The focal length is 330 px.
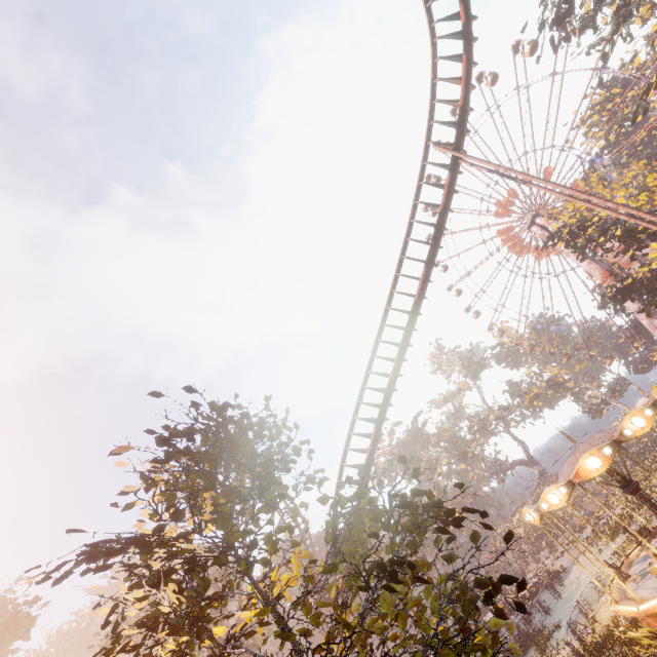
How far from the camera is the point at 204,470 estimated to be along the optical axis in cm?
482

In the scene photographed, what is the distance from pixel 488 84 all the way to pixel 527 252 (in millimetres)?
24125

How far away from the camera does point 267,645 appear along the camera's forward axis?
68.4 meters

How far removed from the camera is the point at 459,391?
63.9m

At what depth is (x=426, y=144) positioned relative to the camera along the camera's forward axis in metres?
15.4

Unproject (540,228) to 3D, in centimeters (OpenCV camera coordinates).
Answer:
(2900, -1369, 4494)

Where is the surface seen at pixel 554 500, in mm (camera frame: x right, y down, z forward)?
(8323, 6322, 12078)

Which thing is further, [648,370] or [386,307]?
[648,370]

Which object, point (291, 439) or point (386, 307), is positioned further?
point (386, 307)

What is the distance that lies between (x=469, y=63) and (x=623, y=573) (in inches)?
867

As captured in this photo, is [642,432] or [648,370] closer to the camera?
[642,432]

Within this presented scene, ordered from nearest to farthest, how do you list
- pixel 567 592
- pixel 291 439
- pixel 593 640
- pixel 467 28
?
pixel 291 439, pixel 467 28, pixel 593 640, pixel 567 592

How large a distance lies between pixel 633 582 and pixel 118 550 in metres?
18.2

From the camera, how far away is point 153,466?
4.67m

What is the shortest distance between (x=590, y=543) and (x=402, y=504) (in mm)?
36625

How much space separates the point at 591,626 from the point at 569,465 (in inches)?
355

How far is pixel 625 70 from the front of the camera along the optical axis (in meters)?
53.7

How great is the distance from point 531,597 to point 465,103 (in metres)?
35.8

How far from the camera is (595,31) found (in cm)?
2759

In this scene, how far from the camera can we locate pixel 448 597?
170 inches

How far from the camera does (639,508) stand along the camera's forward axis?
24000 millimetres

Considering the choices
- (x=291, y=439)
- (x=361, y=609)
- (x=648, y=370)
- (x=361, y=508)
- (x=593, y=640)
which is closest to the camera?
(x=361, y=609)

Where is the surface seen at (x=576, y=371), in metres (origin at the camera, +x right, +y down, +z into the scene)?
(51.51, 8.85, 68.25)
